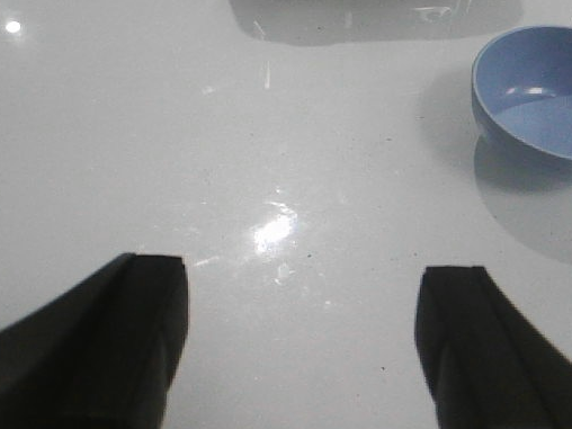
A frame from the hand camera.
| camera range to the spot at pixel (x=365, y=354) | 34 centimeters |
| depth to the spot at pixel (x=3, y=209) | 41 centimeters |
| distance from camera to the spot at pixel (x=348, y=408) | 33 centimeters |
